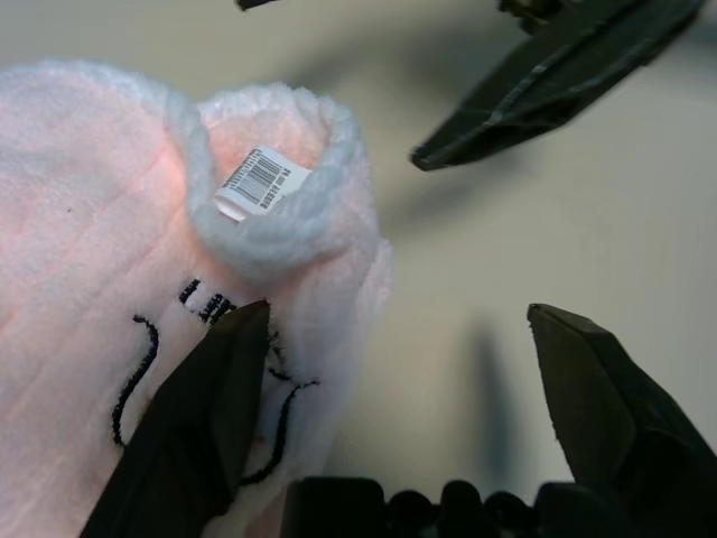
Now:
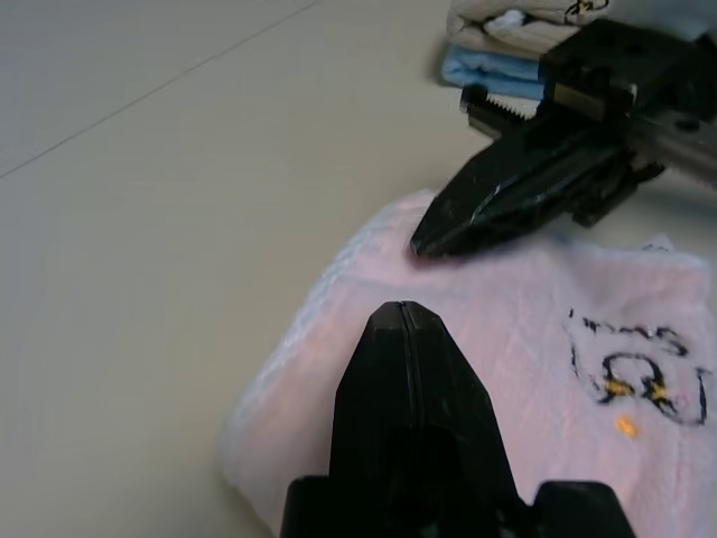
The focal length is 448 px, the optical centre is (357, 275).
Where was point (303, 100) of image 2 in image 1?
out of view
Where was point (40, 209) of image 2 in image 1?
out of view
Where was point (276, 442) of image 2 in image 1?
out of view
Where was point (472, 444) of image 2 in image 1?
on the gripper
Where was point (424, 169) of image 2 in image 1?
[162, 33]
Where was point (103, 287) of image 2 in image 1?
out of view
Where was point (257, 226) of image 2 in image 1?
out of view
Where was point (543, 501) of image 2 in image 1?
on the gripper
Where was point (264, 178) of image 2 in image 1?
out of view
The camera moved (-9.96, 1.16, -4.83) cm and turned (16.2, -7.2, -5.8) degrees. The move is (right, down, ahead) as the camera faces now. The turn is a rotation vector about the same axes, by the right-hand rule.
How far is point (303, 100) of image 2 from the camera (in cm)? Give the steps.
In image 1: out of view, so can't triangulate
Depth by eye ≈ 37.1 cm
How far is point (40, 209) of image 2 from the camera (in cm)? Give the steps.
In image 1: out of view, so can't triangulate
Depth by eye ≈ 27.9 cm
